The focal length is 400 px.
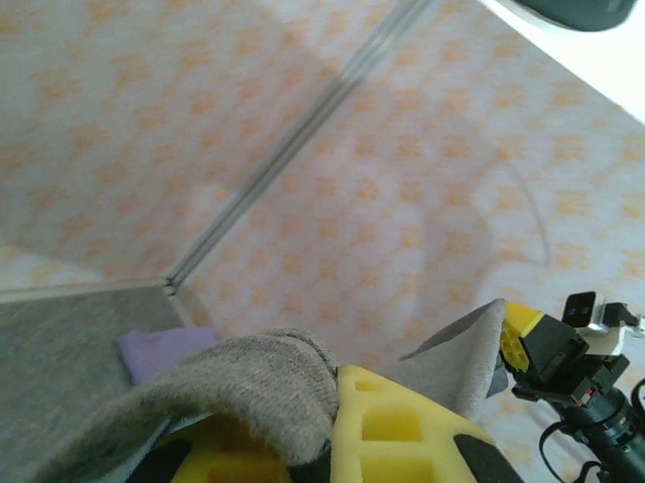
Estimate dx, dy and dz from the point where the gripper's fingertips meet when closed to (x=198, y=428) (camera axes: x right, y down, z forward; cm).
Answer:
(-2.1, -0.3, -2.7)

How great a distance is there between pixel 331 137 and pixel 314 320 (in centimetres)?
41.8

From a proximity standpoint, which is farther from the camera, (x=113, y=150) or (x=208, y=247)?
(x=208, y=247)

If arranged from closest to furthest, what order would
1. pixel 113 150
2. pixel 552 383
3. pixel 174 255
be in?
1. pixel 552 383
2. pixel 113 150
3. pixel 174 255

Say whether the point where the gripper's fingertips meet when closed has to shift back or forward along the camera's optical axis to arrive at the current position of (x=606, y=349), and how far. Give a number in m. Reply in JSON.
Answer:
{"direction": "forward", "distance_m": 0.276}

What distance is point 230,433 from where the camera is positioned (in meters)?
0.066

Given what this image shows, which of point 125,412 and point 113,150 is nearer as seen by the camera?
point 125,412

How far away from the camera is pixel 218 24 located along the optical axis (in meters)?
0.578

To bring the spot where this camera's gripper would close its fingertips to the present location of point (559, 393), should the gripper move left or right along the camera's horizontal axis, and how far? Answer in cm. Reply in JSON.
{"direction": "right", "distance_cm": 21.3}

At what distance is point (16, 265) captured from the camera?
68.5cm

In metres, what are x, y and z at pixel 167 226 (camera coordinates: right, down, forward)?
(-0.337, -0.035, 0.889)

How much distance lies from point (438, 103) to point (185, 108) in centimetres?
48.7

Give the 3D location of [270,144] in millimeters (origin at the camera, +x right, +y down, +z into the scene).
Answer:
(-106, -222, 896)

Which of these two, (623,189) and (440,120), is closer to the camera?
(623,189)

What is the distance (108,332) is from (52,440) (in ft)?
0.755

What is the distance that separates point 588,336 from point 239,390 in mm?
449

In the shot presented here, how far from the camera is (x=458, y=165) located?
0.779 meters

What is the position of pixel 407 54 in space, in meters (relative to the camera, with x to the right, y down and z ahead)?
(0.188, -0.392, 0.822)

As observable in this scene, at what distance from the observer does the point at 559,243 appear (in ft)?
2.319

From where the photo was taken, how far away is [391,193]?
2.738 ft

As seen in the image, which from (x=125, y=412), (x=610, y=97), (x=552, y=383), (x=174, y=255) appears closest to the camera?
(x=125, y=412)

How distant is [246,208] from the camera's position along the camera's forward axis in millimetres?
985

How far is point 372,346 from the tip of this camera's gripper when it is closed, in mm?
788

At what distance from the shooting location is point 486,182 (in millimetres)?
758

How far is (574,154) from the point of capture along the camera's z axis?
699 millimetres

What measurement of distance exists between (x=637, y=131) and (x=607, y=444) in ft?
1.818

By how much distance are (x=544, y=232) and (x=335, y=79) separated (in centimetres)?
52.8
